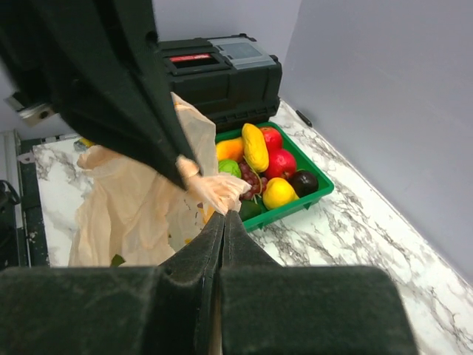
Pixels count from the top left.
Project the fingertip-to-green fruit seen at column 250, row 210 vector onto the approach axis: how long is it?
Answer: I'd say 0.230 m.
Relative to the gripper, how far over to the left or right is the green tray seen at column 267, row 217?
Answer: Probably 0.061 m to the right.
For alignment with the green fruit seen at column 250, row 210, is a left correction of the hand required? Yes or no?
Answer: no
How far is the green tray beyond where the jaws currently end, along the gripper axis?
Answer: Around 0.213 m forward.
